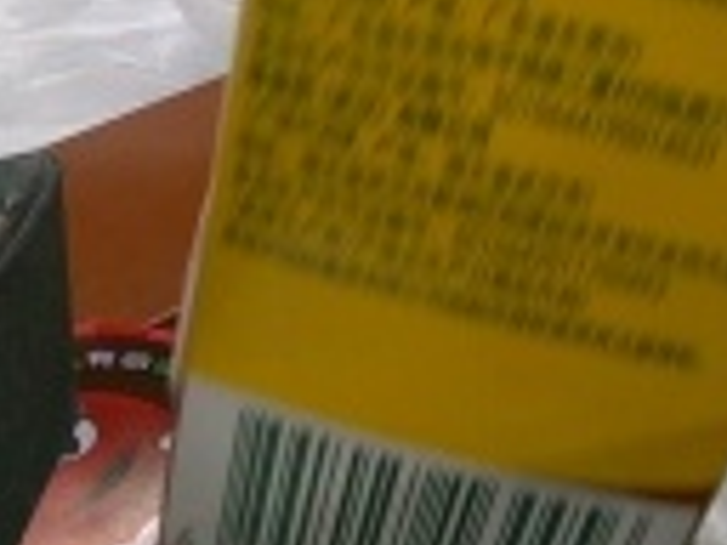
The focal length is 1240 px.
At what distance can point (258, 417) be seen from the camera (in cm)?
7.9

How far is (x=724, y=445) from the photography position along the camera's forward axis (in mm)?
75

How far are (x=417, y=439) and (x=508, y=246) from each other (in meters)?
0.01

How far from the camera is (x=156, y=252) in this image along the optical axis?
0.662 ft

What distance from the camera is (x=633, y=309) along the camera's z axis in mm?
70

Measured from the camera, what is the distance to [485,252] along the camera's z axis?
6.9 centimetres

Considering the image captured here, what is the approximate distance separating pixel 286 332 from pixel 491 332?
0.040ft

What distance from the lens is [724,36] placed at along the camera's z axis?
60 mm

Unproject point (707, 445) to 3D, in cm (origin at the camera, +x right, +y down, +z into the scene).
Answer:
(2.0, 1.0, 7.5)

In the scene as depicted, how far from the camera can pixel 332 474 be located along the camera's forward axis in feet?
0.26

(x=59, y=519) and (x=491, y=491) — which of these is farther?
(x=59, y=519)

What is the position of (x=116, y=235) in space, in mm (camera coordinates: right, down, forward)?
(-41, -6, 203)

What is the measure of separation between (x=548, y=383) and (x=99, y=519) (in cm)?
8.0

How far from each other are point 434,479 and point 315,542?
1.0cm

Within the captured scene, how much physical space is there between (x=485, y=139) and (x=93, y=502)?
0.297 feet

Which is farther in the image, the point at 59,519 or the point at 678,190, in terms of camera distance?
the point at 59,519

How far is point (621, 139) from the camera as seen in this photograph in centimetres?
6.4

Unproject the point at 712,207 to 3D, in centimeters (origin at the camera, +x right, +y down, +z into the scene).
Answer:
(1.9, -0.4, 6.6)

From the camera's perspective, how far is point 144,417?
0.15 metres
